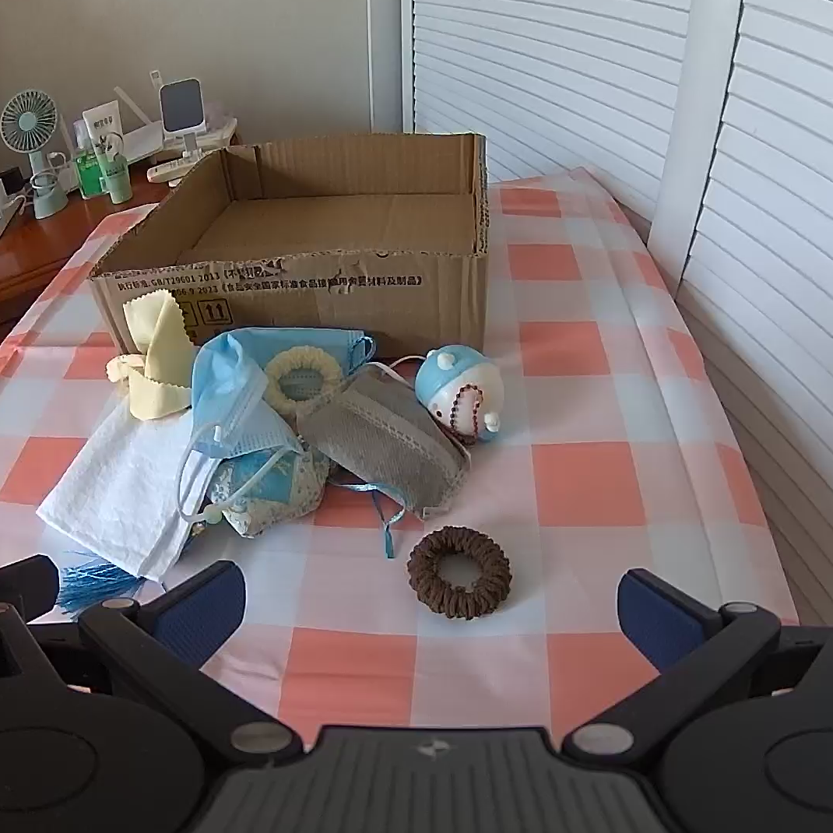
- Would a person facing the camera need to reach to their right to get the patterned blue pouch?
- yes
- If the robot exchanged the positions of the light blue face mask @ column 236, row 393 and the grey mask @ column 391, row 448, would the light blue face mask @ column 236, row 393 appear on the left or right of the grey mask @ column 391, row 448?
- right
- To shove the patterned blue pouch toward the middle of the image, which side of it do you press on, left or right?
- left
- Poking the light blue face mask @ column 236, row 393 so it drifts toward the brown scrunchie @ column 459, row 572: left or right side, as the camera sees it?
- left
